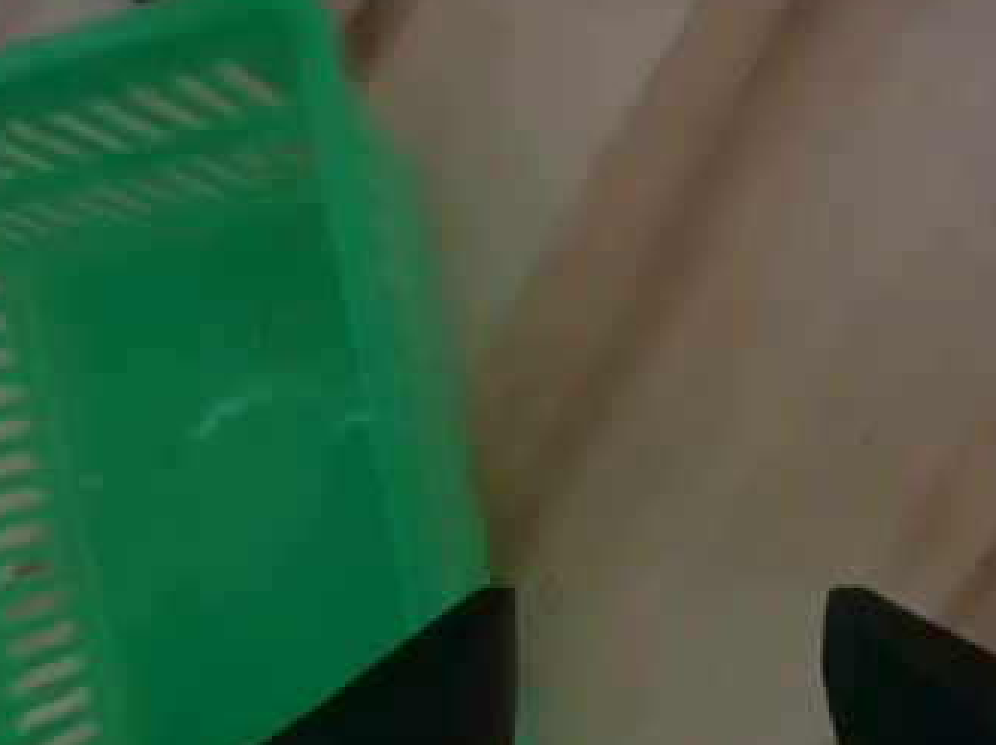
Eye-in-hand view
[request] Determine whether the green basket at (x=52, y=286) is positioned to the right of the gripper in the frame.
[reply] no
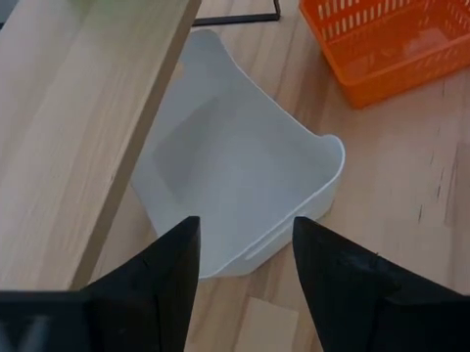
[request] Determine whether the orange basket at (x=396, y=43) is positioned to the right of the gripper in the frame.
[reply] yes
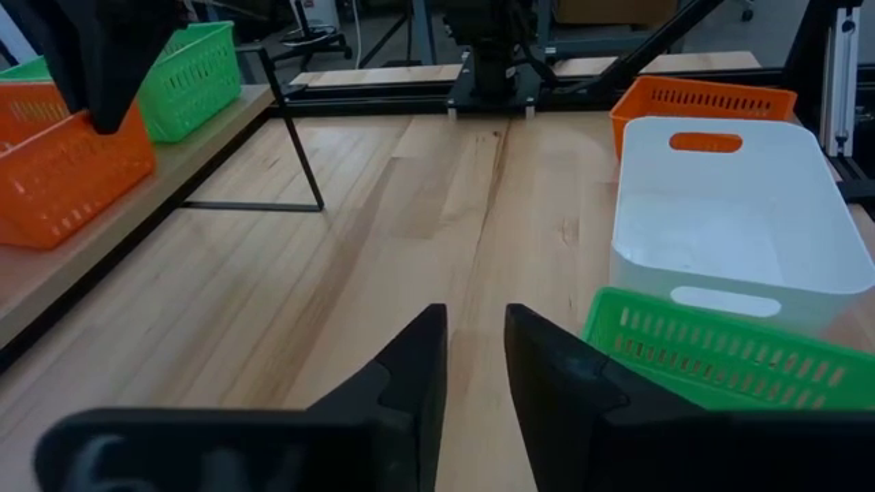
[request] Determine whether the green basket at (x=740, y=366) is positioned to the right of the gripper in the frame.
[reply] yes
